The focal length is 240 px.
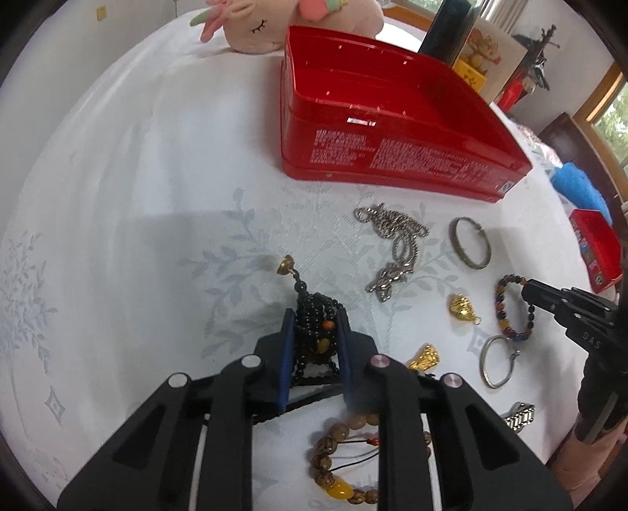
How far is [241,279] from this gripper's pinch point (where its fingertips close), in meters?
0.05

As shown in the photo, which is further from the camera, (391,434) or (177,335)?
(177,335)

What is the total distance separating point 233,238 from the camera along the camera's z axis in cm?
14.6

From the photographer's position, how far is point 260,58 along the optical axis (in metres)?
0.26

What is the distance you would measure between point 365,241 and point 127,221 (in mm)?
176

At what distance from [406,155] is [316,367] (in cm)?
15.2

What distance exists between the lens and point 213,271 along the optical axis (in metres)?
0.14

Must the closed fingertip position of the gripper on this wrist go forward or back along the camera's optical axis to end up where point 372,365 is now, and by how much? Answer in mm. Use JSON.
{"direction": "back", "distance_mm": 54}

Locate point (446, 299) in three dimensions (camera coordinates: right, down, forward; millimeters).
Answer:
(96, 30, 157)

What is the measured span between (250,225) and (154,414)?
0.406 feet

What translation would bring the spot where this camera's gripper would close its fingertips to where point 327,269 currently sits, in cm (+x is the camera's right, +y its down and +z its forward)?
(0.8, -2.8, 1.9)

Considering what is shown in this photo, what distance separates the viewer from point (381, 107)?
243 mm

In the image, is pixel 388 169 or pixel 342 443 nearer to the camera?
pixel 342 443

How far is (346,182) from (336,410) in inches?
6.24

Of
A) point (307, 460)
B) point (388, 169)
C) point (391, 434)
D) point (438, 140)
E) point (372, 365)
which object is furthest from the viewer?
point (388, 169)

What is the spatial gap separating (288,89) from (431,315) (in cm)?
18.4

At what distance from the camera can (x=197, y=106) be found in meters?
0.19

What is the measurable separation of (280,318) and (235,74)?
0.974ft

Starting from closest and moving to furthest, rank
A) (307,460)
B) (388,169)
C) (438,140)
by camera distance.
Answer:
(307,460) → (438,140) → (388,169)

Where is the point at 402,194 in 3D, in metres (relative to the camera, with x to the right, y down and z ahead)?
(0.074, -0.053, 0.188)

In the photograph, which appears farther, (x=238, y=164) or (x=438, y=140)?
(x=238, y=164)

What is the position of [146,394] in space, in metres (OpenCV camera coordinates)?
(-0.100, 0.080, 0.099)

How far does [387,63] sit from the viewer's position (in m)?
0.26

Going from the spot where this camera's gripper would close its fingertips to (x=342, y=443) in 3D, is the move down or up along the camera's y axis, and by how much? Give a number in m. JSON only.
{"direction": "down", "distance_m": 0.072}

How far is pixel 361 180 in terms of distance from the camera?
0.586 feet

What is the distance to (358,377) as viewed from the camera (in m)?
0.07

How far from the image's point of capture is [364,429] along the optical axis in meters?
0.11
